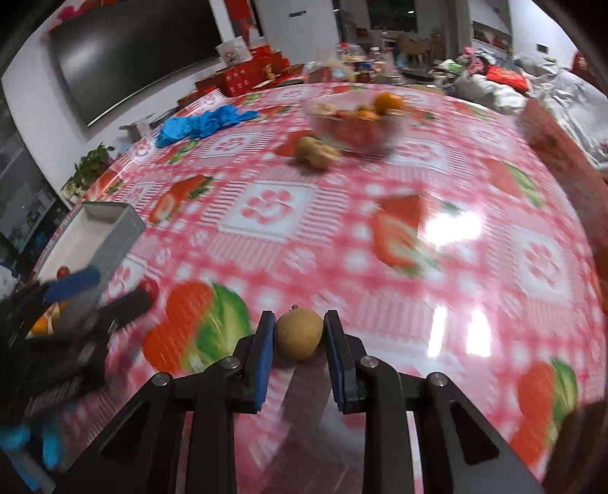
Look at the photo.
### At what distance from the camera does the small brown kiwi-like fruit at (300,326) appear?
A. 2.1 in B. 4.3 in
B

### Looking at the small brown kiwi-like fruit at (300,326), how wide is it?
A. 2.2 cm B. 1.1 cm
A

